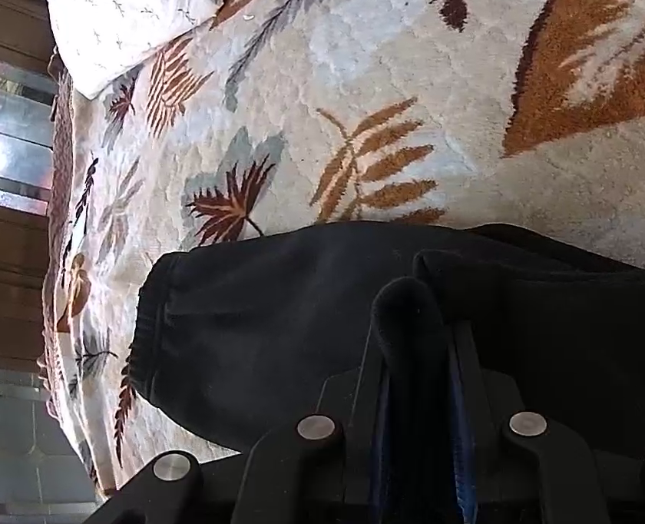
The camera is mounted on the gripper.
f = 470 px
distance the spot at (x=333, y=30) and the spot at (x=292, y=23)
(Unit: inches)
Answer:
2.4 inches
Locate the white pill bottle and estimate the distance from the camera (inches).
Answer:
There isn't a white pill bottle in this view.
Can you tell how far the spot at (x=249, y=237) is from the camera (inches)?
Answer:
13.9 inches
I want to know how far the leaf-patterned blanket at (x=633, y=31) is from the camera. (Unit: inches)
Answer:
6.4 inches
